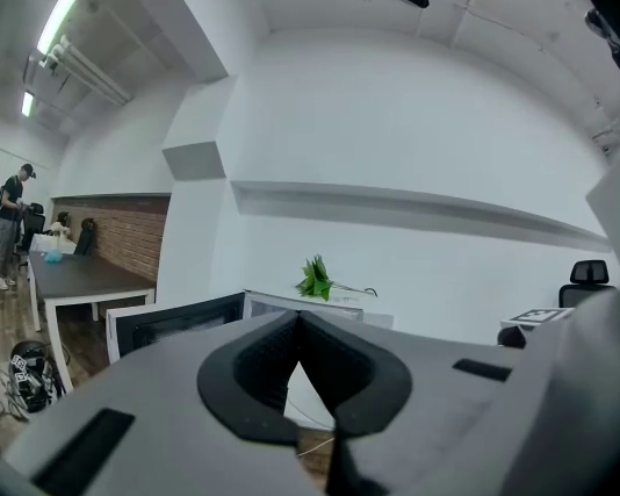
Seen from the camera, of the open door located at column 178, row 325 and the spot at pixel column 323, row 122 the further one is the spot at pixel column 323, row 122.
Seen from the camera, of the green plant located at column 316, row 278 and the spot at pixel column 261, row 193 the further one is the spot at pixel column 261, row 193.
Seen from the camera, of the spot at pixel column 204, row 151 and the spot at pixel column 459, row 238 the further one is the spot at pixel column 459, row 238.
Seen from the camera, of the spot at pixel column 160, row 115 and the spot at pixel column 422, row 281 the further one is the spot at pixel column 160, row 115.
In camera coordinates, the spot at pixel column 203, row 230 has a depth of 31.3 in.
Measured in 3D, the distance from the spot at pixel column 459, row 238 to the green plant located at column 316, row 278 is 35.6 in.
